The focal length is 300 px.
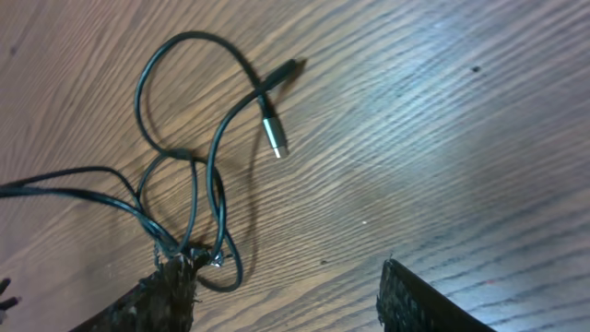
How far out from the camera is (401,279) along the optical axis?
3.08 inches

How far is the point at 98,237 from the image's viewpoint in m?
0.323

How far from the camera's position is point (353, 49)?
0.597 feet

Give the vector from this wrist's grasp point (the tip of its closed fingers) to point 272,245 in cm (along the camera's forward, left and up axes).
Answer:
(12.8, 1.5, -2.6)

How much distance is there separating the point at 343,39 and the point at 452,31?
60mm

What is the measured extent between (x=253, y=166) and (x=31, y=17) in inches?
13.27

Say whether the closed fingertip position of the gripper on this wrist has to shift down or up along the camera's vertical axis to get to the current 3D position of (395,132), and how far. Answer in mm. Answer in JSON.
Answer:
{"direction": "up", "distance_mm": 54}

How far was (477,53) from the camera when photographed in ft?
0.505

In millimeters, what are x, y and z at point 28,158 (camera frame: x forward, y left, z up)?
(376, 335, 8)

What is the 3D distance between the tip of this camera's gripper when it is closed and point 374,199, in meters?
0.105

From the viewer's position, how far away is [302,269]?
0.213 meters

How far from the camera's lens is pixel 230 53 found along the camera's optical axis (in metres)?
0.222

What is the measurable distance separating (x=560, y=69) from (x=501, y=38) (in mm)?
30

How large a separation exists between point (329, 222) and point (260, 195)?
0.056 meters

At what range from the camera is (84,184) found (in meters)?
0.325

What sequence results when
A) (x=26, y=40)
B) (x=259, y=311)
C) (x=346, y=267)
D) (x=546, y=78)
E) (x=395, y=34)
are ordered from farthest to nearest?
(x=26, y=40) → (x=259, y=311) → (x=346, y=267) → (x=395, y=34) → (x=546, y=78)

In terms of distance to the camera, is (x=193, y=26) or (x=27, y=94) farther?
(x=27, y=94)

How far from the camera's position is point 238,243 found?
9.32 inches

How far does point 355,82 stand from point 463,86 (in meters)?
0.059

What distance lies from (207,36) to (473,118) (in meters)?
0.190

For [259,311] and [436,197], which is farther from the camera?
[259,311]

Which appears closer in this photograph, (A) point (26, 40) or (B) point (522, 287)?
(B) point (522, 287)

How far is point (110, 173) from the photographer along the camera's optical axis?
0.302 meters

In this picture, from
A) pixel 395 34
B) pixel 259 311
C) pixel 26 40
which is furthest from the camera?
pixel 26 40

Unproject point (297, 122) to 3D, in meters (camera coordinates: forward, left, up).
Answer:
(0.203, -0.003, 0.028)

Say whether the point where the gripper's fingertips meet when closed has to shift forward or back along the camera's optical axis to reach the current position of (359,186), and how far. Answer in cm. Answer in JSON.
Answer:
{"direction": "forward", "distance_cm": 9.4}

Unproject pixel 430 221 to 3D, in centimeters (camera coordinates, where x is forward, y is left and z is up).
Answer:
(17.2, -7.9, -3.3)
